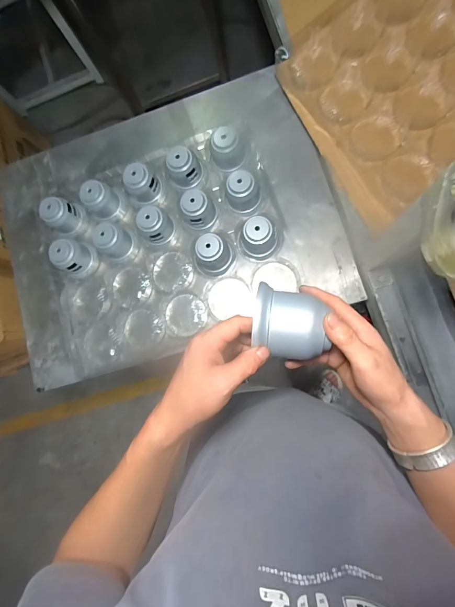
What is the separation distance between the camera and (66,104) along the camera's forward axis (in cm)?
186.1

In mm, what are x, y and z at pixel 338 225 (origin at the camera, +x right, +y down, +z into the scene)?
(246, -174, 698)

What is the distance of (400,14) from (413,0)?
0.042m

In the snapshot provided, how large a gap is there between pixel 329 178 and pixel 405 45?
1.087 ft

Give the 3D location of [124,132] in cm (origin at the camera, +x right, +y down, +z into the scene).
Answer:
(-26.5, -44.2, 80.9)

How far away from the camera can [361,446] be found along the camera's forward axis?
36.2 cm

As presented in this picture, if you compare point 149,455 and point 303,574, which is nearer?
point 303,574

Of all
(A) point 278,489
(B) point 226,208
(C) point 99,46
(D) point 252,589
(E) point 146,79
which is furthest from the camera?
(E) point 146,79

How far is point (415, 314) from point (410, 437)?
374 millimetres

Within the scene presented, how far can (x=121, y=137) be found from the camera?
2.663 ft

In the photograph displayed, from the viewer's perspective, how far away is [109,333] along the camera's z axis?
0.755 meters

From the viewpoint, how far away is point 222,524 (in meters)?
0.260

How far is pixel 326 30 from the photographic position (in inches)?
27.21

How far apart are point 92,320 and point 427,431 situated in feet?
2.212

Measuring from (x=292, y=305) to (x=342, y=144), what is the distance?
0.520m

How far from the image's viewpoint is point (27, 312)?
0.821m

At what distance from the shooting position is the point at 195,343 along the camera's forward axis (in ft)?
0.982

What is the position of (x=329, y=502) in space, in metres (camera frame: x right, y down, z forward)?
(0.091, 0.177, 0.279)

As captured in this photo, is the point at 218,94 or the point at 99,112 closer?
the point at 218,94

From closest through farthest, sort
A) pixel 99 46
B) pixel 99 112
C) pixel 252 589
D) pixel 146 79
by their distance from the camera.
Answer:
pixel 252 589 < pixel 99 46 < pixel 146 79 < pixel 99 112

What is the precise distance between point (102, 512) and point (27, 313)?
2.134 feet

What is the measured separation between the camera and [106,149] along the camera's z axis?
814 millimetres

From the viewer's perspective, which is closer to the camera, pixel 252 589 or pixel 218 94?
pixel 252 589
